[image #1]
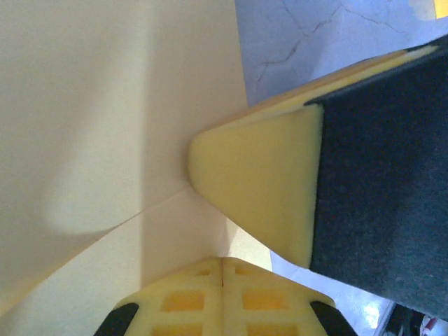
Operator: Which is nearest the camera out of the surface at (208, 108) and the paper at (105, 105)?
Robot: The paper at (105, 105).
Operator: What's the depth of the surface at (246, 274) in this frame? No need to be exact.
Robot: 3 in.
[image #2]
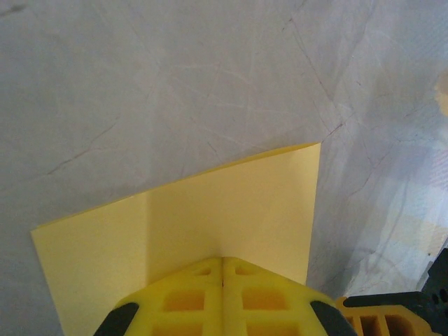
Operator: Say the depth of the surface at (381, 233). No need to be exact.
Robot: 8 in.
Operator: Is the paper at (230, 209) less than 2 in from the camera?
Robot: No.
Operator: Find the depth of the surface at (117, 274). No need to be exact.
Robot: 3 in.
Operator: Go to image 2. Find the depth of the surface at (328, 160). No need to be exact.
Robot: 5 in.
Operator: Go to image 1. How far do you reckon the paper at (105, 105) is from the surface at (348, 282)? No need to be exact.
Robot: 3 in.
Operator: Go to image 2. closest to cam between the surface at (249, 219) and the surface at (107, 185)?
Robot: The surface at (107, 185).
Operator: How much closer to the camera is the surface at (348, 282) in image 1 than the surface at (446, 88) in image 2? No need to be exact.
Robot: 7 in.
